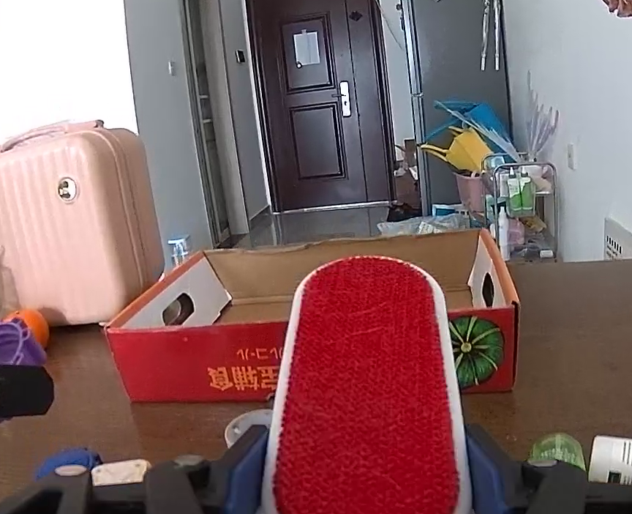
[INFO] depth to the lint brush at 368,403 (cm): 13
[INFO] farther of the spot at pixel 529,153 and the spot at pixel 186,302: spot at pixel 529,153
[INFO] the spot at pixel 60,89 camera depth (cm): 276
[INFO] measured depth of the spot at pixel 412,102 (cm): 301
[INFO] the spot at pixel 469,47 camera range (cm): 283
[INFO] estimated depth of the spot at pixel 155,82 (cm): 302
